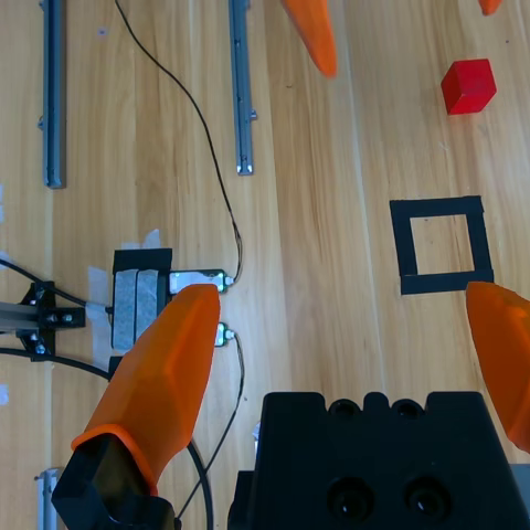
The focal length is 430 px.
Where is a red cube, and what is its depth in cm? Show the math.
Position in the image: (466, 87)
Opposite edges: (465, 59), (472, 113)
Apparent size = √((472 − 465)² + (113 − 59)²) = 54 px
True size ≈ 5.6 cm
Depth = focal length × true size ÷ apparent size = 430 × 5.6 ÷ 54 = 44.6 cm
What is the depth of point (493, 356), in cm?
13.2
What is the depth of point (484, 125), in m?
0.490
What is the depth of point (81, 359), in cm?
40.9
